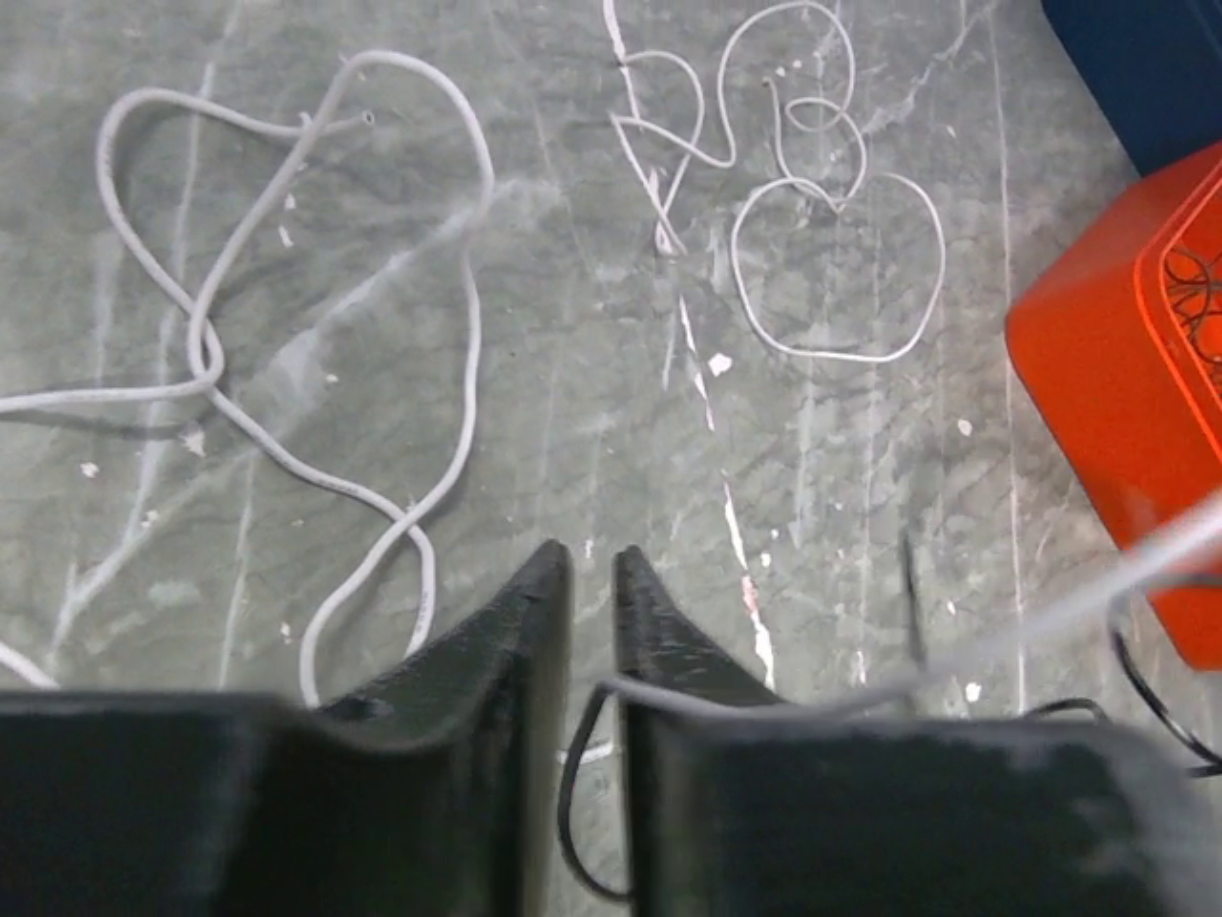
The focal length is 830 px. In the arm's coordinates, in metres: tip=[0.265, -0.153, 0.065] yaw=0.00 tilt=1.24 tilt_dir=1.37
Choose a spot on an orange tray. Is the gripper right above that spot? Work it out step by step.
Orange tray: at (1112, 371)
Going straight down, the gripper lands at: (477, 597)
Gap right in the picture ≈ 0.226 m
Gap up in the picture ≈ 0.096 m
Picture right, in the arm's axes = (cos(yaw), sin(yaw)) = (cos(0.00), sin(0.00)) = (1.000, 0.000)
Picture up, in the arm's axes = (-sin(yaw), cos(yaw)) = (0.000, 1.000)
Move = gap right × picture right + gap up × picture up = 0.226 × (1.000, 0.000) + 0.096 × (0.000, 1.000) = (0.226, 0.096) m
New position = tip + move = (0.265, -0.153) + (0.226, 0.096) = (0.491, -0.057) m
Length of the move = √(0.226² + 0.096²) = 0.246 m
Lined up (within 0.02 m)? 0.246 ≥ 0.02, so no
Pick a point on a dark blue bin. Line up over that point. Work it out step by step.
Dark blue bin: at (1201, 67)
Going straight down, the gripper lands at: (477, 597)
Gap right in the picture ≈ 0.317 m
Gap up in the picture ≈ 0.263 m
Picture right, in the arm's axes = (cos(yaw), sin(yaw)) = (cos(0.00), sin(0.00)) = (1.000, 0.000)
Picture up, in the arm's axes = (-sin(yaw), cos(yaw)) = (0.000, 1.000)
Move = gap right × picture right + gap up × picture up = 0.317 × (1.000, 0.000) + 0.263 × (0.000, 1.000) = (0.317, 0.263) m
New position = tip + move = (0.265, -0.153) + (0.317, 0.263) = (0.582, 0.110) m
Length of the move = √(0.317² + 0.263²) = 0.412 m
Lined up to begin with (within 0.02 m)? 0.412 ≥ 0.02, so no
